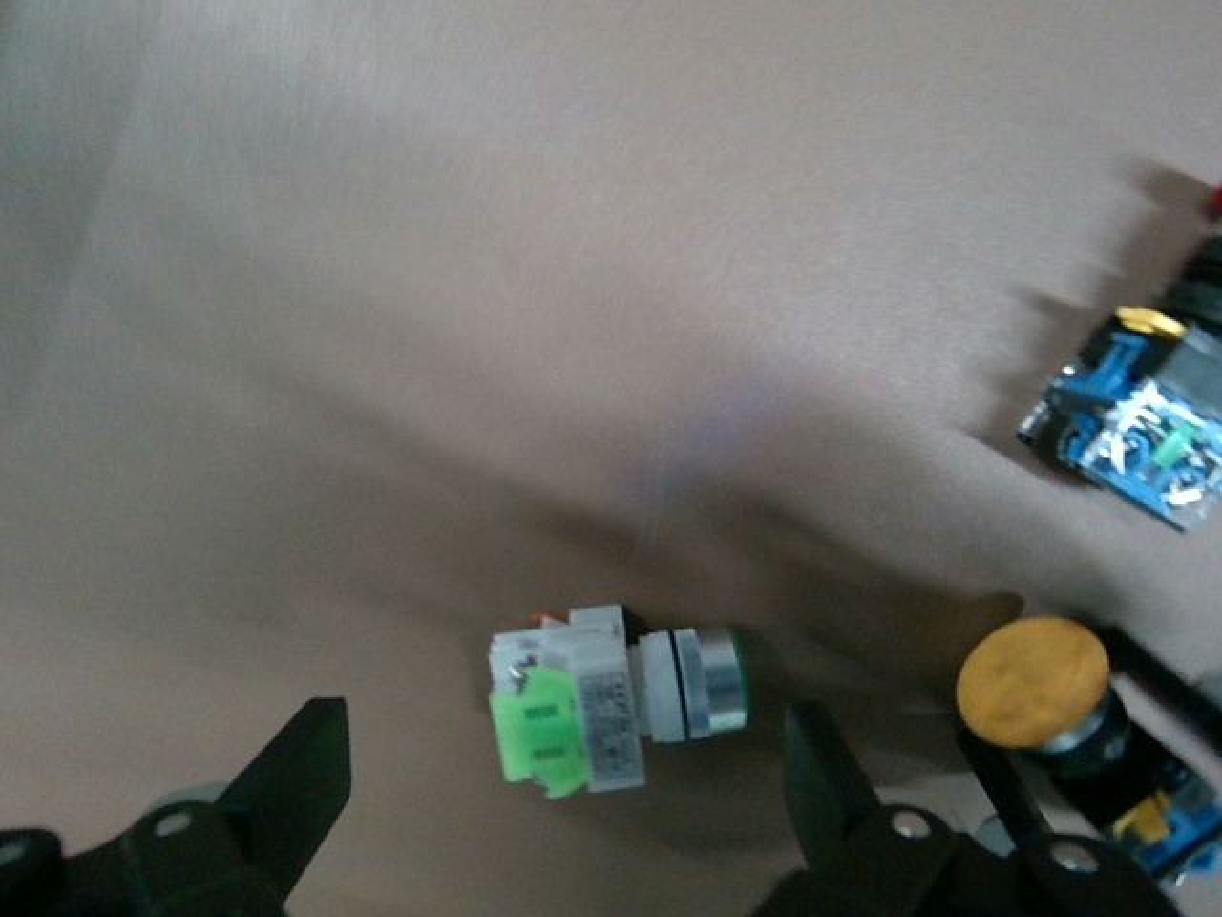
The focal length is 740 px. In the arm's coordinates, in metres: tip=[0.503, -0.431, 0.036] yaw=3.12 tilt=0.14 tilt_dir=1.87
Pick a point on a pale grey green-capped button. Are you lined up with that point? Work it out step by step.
Pale grey green-capped button: pixel (611, 703)
Spot straight below the gripper: (571, 714)
Offset right in the image ~ 0.010 m
Offset up in the image ~ 0.002 m
Image right, in the arm's axes = (cos(yaw), sin(yaw)) = (cos(3.12), sin(3.12)) = (-1.000, 0.022)
Image up, in the arm's axes = (-sin(yaw), cos(yaw)) = (-0.022, -1.000)
Move = offset right * image right + offset up * image up = 0.010 * (-1.000, 0.022) + 0.002 * (-0.022, -1.000) = (-0.010, -0.002) m
Goal = tip + move = (0.503, -0.431) + (-0.010, -0.002) = (0.493, -0.433) m
Length of the move = sqrt((-0.010)**2 + (-0.002)**2) = 0.010 m
Lined up (within 0.02 m)? 0.010 < 0.02, so yes
